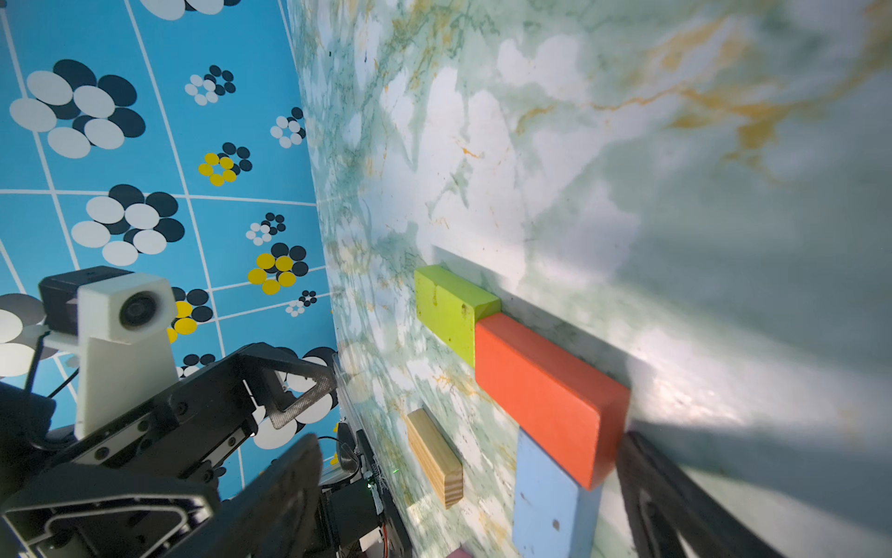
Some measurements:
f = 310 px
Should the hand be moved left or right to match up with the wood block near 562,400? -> Right.
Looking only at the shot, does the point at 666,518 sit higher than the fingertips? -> No.
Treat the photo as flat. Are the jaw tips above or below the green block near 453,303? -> Below.
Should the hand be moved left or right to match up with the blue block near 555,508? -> Right.
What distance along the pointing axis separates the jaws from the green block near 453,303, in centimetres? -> 5.8 centimetres.
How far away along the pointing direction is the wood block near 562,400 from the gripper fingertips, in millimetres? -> 5 millimetres.
